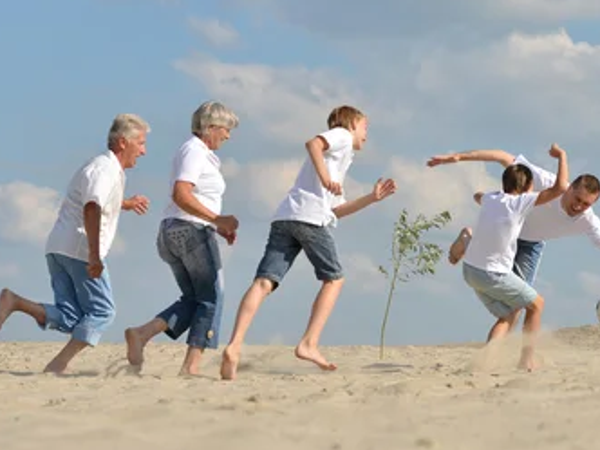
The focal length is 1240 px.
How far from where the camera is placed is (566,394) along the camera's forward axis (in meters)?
6.47

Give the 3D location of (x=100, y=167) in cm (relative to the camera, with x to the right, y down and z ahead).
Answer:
(-146, -42, 923)

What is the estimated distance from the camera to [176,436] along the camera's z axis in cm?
540

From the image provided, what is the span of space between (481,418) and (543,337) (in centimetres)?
445

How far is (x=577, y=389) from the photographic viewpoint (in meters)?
6.82

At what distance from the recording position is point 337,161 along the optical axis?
8.79 m

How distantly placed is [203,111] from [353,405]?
342 centimetres

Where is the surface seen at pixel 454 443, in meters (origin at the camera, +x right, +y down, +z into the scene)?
(0.60, 0.86, 4.80)

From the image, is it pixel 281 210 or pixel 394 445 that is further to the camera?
pixel 281 210

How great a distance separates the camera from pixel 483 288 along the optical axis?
944cm

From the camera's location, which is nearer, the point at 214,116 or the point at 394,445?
the point at 394,445

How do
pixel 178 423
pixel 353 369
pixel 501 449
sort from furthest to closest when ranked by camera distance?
pixel 353 369
pixel 178 423
pixel 501 449

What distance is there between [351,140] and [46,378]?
2841 mm

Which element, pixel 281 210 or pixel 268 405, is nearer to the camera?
pixel 268 405

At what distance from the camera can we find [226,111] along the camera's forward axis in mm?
9161

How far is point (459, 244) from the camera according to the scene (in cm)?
982

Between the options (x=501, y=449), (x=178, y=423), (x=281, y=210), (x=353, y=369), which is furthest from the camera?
(x=353, y=369)

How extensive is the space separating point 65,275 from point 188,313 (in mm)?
1050

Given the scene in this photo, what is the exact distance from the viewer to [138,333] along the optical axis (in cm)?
931

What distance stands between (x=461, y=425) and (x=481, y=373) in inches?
143

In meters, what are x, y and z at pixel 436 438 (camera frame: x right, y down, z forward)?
(0.55, 0.86, 4.94)

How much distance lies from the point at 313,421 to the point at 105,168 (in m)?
4.12

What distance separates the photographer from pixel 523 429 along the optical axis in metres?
5.12
